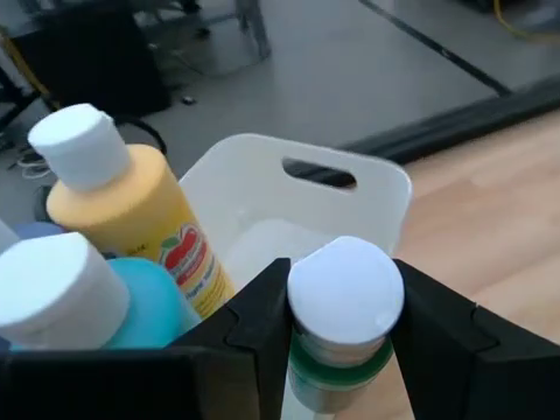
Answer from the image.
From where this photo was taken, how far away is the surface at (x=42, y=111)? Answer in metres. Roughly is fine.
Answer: 2.40 metres
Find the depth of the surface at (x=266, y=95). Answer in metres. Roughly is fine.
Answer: 2.10 metres
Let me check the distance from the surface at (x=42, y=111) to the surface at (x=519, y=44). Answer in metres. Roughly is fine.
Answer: 2.82 metres
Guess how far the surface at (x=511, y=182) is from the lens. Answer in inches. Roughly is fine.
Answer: 11 inches
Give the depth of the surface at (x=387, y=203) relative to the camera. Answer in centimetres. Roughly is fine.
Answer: 24 centimetres
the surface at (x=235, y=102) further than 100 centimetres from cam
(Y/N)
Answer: Y
